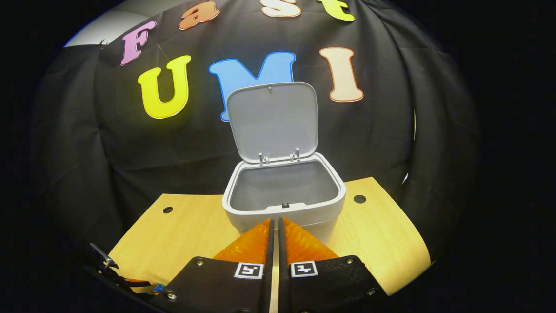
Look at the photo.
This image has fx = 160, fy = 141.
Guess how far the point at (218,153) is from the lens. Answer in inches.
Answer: 26.0 in from the camera.
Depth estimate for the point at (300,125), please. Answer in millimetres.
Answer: About 359 mm from the camera.
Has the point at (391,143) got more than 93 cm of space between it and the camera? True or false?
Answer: False
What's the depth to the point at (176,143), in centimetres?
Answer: 60.6 cm or so.
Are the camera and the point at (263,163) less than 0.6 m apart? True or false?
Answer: True
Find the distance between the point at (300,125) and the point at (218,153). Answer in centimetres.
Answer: Roughly 44.4 cm in a straight line.
